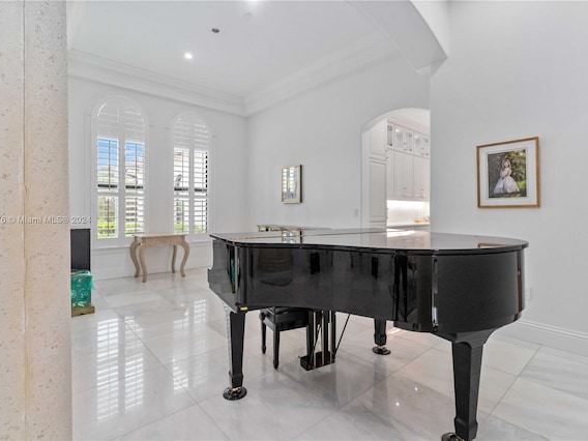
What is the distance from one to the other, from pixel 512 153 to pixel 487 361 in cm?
177

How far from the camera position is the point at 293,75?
5387mm

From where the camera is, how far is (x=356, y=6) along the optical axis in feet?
9.21

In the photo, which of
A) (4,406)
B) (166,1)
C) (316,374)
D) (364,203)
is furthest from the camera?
(364,203)

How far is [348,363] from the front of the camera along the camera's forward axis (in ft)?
7.98

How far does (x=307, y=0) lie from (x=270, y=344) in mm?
3505

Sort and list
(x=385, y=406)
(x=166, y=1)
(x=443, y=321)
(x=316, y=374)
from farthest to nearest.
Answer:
(x=166, y=1)
(x=316, y=374)
(x=385, y=406)
(x=443, y=321)

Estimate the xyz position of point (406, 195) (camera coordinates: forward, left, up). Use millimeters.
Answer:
(5805, -1988, 449)

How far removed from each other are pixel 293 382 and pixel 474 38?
3.40m

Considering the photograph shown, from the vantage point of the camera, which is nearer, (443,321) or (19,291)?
(19,291)

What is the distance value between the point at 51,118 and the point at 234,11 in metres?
3.63

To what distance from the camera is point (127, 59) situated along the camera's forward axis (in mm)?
4873

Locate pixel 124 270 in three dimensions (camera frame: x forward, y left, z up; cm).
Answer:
(533, 279, -83)

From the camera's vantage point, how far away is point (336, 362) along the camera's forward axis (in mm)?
2442

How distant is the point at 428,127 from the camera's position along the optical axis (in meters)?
6.30

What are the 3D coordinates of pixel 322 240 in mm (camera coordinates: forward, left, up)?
(1940, -168, -120)

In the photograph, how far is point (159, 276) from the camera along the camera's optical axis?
215 inches

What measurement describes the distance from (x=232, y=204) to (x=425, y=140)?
4023 millimetres

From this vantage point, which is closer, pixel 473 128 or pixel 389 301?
pixel 389 301

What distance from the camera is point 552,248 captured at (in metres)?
2.74

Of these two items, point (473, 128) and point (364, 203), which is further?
point (364, 203)

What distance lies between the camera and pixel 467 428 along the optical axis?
152cm

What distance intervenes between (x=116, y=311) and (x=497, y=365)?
12.2ft
